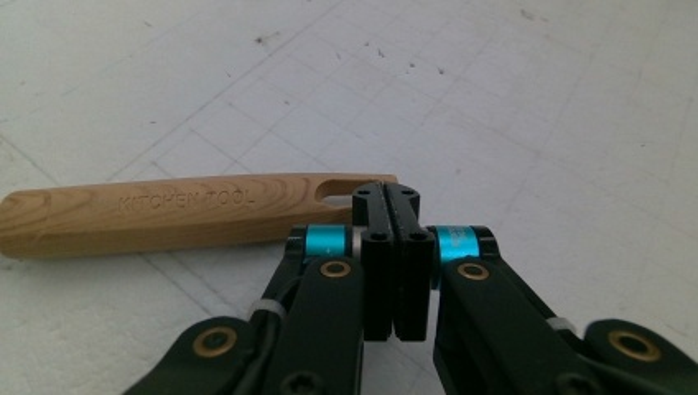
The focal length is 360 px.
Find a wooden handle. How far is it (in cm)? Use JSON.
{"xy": [188, 213], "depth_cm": 10.7}
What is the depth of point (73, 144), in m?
0.135
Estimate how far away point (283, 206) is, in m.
0.112
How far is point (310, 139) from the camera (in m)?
0.144
